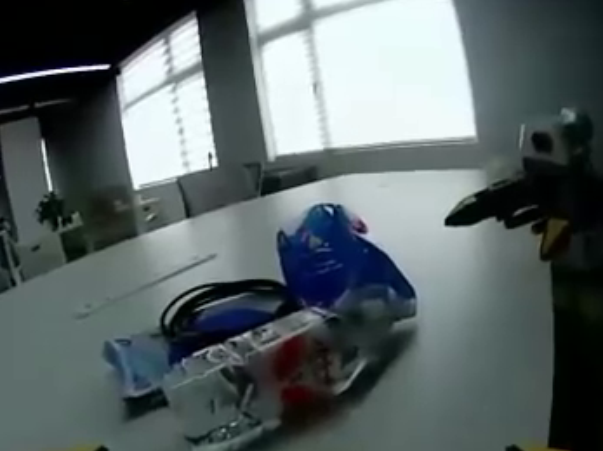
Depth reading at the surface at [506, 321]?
Around 0.29 m.

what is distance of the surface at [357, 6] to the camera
Around 2.47 m.

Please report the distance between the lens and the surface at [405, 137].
Around 2.54 m.

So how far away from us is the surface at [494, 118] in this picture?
Around 2.06 m.

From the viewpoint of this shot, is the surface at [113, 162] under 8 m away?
Yep.

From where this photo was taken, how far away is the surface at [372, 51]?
Around 2.51 m.

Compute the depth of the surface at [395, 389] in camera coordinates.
Around 0.23 m.

